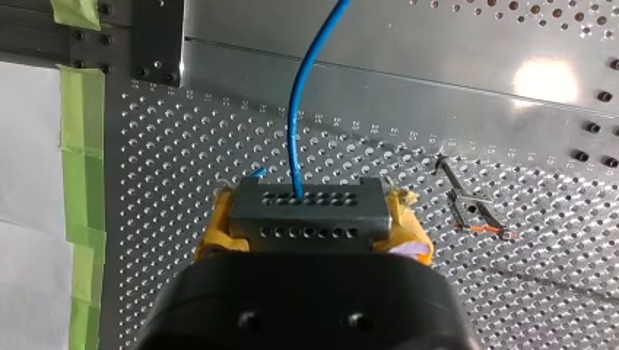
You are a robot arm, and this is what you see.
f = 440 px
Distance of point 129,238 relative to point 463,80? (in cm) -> Close to 44.7 cm.
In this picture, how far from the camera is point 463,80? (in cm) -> Maybe 45.2 cm.
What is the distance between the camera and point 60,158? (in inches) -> I'd estimate 21.6 in.
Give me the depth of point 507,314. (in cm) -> I'd estimate 53.6 cm.
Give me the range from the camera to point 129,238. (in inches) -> I'd estimate 22.6 in.
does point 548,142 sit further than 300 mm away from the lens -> Yes
